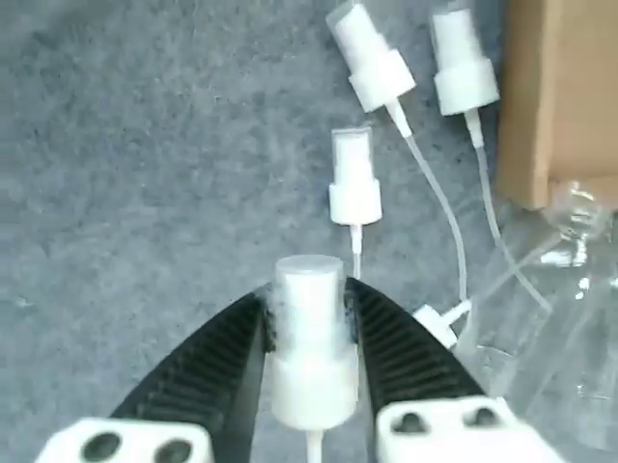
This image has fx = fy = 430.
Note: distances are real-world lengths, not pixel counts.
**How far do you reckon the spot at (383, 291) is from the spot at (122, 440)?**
16.3 centimeters

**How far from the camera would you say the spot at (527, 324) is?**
22.1 centimeters

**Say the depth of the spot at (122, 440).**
7.2 centimeters

